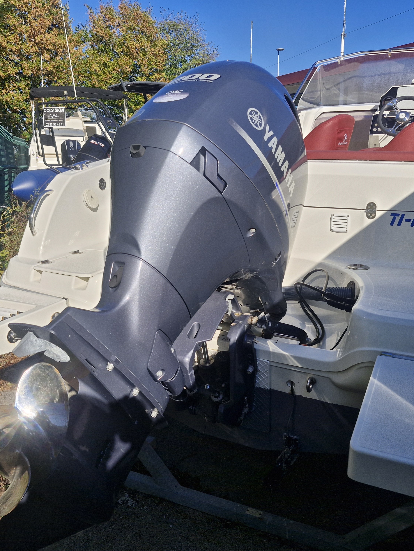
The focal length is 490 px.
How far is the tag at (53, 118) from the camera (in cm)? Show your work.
Opposite edges: (42, 117), (65, 117)
Real size ≈ 36.1 cm
Size in pixels = 65 − 42 = 23 px
Distance from the camera = focal length × real size / size in pixels = 490 × 36.1 / 23 = 769.1 cm
